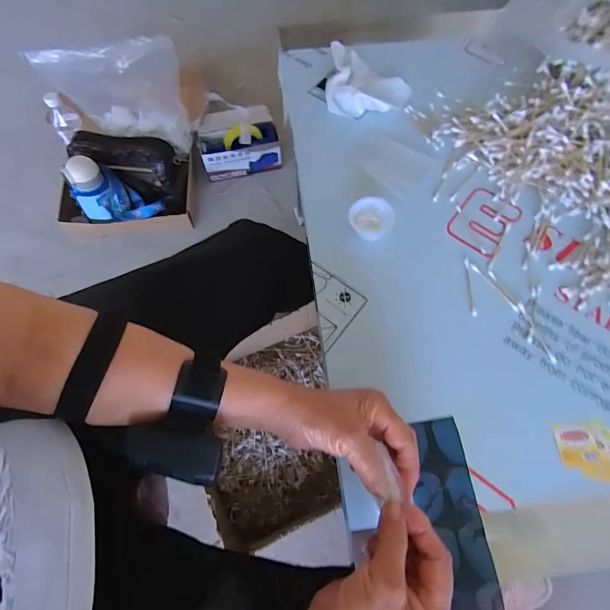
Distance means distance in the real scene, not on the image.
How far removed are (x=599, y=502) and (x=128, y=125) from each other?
44.47 inches

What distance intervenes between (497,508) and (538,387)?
0.133 meters

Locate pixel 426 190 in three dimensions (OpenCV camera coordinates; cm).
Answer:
(15.9, -15.0, 50.4)

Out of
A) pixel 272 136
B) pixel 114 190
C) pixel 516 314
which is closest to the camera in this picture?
pixel 516 314

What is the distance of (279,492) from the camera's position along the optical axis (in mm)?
725

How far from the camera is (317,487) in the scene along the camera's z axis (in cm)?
76.4

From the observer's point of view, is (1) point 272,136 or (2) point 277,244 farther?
(1) point 272,136

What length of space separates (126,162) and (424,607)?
1.005 m

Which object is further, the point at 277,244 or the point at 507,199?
the point at 277,244

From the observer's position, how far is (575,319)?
43.9 centimetres

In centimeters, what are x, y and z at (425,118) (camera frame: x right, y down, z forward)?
(17.1, -26.5, 54.6)

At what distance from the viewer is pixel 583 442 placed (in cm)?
39.0

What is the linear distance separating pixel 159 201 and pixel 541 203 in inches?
32.50

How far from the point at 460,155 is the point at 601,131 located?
0.563 ft

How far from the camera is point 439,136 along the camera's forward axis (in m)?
0.533

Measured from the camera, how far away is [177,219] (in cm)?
97.2

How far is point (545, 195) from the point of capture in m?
0.493

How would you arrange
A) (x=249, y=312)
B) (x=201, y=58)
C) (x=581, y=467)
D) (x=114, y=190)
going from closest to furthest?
(x=581, y=467) → (x=249, y=312) → (x=114, y=190) → (x=201, y=58)

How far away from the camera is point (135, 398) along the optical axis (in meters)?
0.283

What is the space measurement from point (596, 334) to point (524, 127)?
0.280 m

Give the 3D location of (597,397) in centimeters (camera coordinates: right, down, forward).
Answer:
(30.8, 9.8, 40.6)

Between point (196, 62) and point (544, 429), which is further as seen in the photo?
point (196, 62)

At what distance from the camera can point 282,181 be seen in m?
1.081
